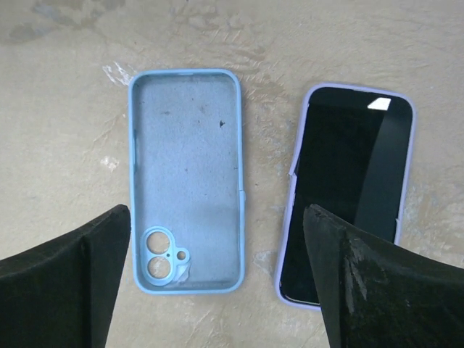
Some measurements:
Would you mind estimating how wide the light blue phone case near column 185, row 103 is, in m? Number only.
0.077
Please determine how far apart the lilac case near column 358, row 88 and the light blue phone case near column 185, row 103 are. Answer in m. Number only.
0.116
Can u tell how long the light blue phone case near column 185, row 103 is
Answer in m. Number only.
0.152
